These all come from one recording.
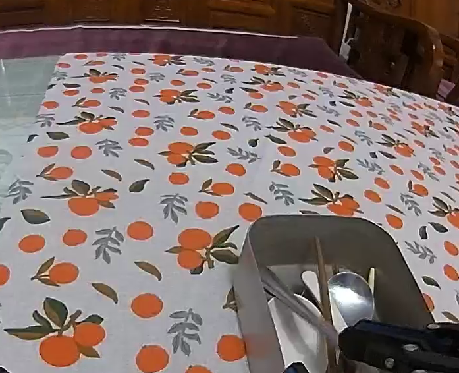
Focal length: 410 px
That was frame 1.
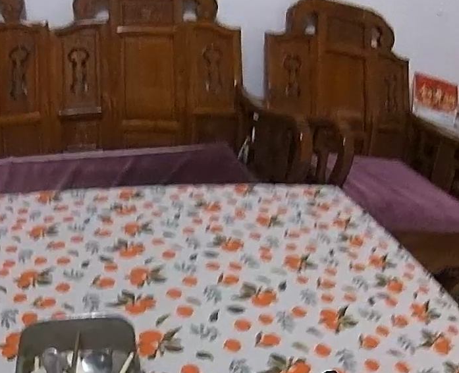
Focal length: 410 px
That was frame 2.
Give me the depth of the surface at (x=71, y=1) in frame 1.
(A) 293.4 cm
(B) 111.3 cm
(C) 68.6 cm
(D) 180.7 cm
(B) 111.3 cm
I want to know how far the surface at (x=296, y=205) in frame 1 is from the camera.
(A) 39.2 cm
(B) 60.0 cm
(A) 39.2 cm
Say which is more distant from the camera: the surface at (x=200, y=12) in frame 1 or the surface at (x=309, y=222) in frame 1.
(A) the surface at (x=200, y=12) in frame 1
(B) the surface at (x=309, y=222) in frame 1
(A) the surface at (x=200, y=12) in frame 1
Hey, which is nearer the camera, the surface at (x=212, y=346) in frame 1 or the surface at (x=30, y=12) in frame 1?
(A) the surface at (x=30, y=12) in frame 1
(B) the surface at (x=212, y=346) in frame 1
(B) the surface at (x=212, y=346) in frame 1
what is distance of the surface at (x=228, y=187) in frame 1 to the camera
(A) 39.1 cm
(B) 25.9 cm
(A) 39.1 cm
